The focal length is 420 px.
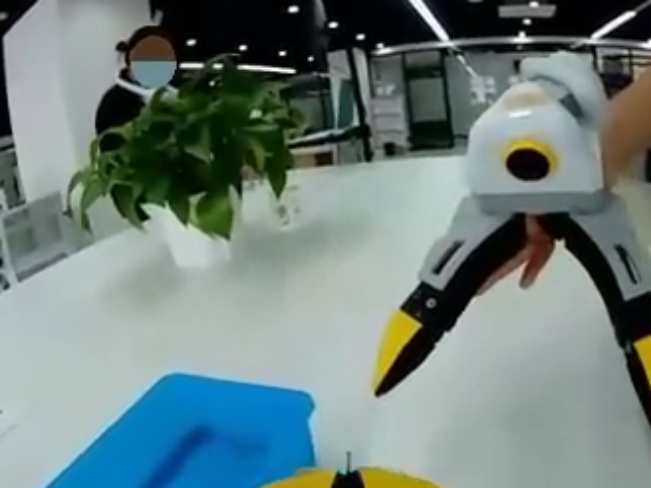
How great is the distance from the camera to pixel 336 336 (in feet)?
1.343

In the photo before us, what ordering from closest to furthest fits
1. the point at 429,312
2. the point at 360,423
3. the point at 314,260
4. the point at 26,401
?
the point at 429,312 < the point at 360,423 < the point at 26,401 < the point at 314,260

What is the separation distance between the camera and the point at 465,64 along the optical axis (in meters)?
5.149

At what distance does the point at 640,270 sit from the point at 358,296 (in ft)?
1.139

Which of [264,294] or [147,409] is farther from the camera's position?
[264,294]

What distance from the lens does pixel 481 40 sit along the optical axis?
5.037 metres

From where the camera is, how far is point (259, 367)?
372mm

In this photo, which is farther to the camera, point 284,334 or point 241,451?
point 284,334

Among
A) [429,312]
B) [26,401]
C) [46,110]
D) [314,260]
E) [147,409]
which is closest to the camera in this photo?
[429,312]

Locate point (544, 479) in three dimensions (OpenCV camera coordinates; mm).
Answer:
(130, 138, 196)

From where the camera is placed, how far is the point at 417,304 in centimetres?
23.3

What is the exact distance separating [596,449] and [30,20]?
13.438 feet

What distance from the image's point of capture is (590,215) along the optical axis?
197 millimetres

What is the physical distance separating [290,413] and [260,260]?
444 mm

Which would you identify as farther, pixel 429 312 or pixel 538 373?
pixel 538 373

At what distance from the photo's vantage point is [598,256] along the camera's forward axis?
0.187 metres

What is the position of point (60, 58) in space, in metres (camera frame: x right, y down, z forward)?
(-2.018, -1.458, 2.508)

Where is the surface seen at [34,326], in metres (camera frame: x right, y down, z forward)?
(-0.473, 0.121, 0.551)

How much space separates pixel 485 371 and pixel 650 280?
6.88 inches

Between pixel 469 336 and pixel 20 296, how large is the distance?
2.882 feet

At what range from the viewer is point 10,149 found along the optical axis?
4.467 metres

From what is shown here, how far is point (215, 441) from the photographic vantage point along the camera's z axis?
0.907ft

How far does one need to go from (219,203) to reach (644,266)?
537 mm
